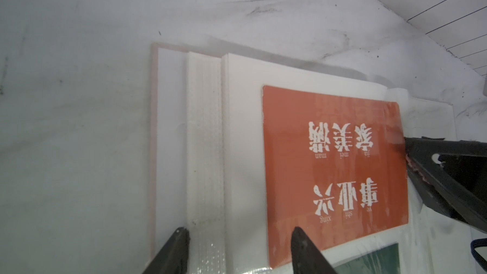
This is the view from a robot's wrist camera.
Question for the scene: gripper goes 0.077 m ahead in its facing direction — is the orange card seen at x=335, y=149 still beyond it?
No.
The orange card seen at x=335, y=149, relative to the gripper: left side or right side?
Right.
